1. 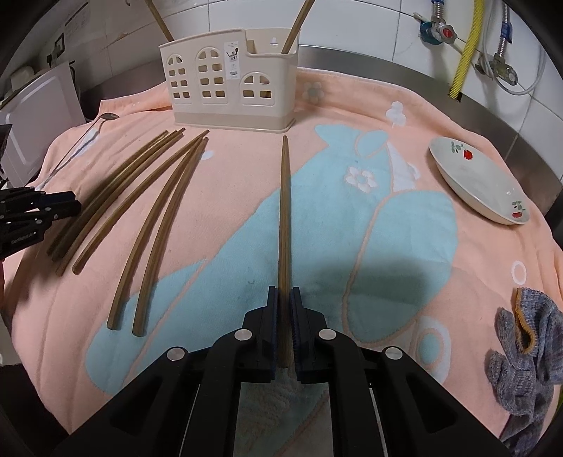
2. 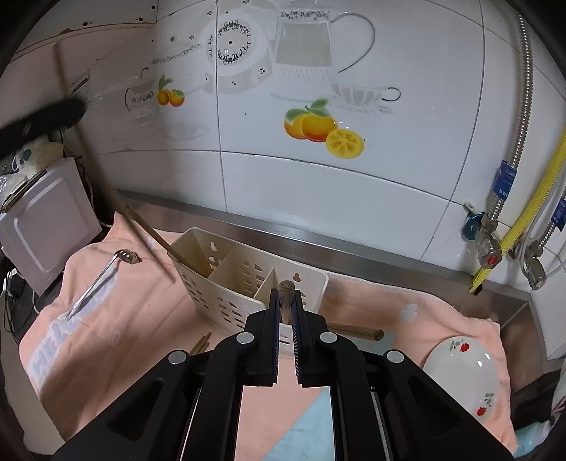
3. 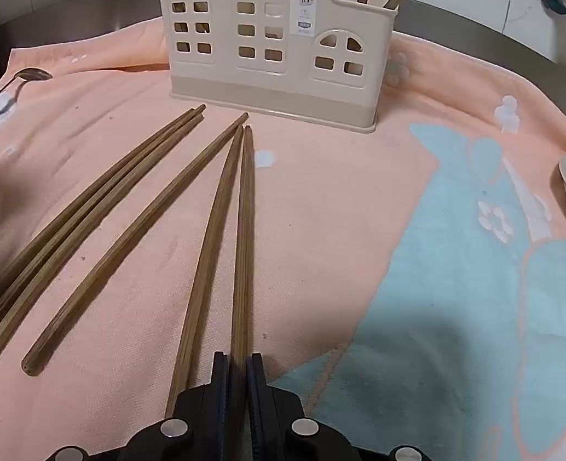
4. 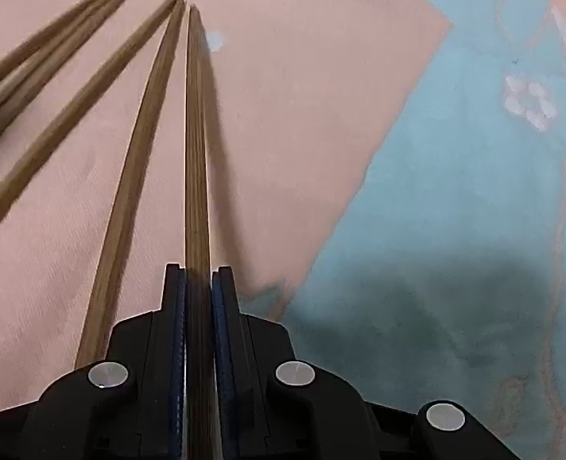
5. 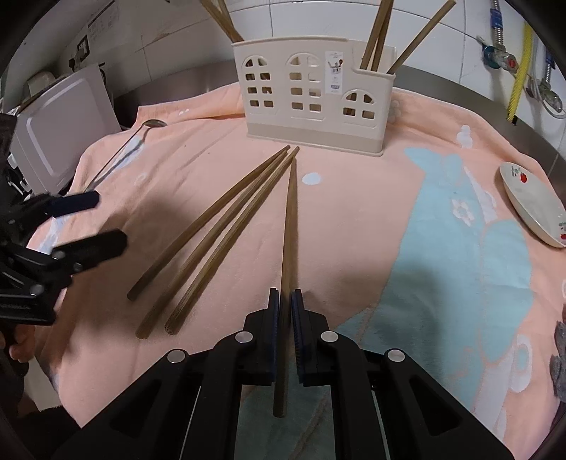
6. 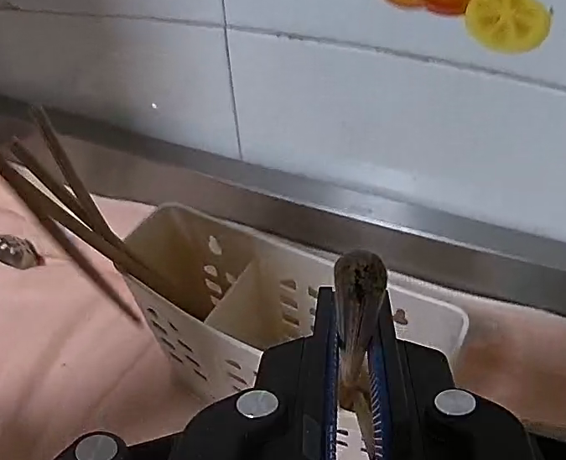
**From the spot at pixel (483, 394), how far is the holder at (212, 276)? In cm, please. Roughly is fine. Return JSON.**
{"estimate_cm": 21}

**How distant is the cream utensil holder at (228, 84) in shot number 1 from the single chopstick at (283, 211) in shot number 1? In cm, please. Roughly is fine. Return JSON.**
{"estimate_cm": 18}

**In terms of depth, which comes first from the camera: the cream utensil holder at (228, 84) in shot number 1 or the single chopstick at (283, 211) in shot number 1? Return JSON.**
{"estimate": "single chopstick"}

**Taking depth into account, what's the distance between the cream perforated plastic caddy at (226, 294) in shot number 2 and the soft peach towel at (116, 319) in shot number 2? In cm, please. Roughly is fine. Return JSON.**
{"estimate_cm": 27}

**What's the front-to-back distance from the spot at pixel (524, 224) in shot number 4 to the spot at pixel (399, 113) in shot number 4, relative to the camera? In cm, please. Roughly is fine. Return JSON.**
{"estimate_cm": 3}

